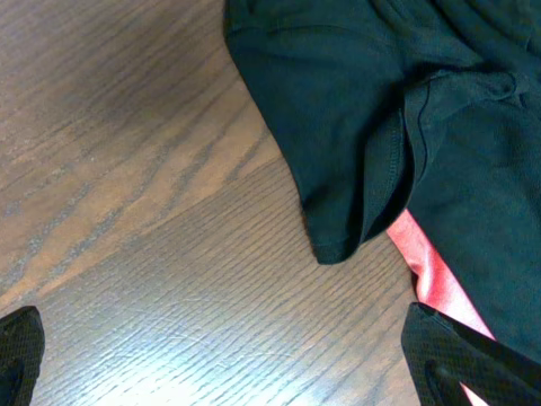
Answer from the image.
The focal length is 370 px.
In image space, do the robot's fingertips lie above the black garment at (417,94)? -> No.
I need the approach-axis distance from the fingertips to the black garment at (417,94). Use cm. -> 17.2 cm.
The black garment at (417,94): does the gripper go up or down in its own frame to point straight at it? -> Up.
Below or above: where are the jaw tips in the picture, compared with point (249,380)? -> Above.
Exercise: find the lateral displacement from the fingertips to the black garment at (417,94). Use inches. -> 5.0 in right.
